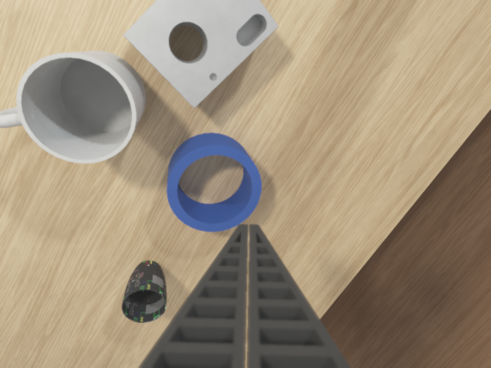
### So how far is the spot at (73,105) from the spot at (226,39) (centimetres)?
16.2cm

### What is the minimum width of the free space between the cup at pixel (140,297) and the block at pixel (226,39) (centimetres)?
19.4cm

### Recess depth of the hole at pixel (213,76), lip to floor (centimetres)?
0.5cm

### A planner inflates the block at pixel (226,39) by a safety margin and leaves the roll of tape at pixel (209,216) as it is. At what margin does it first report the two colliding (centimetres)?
3.7cm

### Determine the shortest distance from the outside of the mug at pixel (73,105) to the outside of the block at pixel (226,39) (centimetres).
1.9cm

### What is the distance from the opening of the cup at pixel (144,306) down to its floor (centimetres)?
6.0cm

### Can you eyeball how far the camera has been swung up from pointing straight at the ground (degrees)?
26°

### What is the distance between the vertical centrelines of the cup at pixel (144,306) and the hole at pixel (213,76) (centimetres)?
24.8cm

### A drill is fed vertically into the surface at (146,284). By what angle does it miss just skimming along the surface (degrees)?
0°

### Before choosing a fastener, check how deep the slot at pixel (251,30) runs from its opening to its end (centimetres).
2.3cm

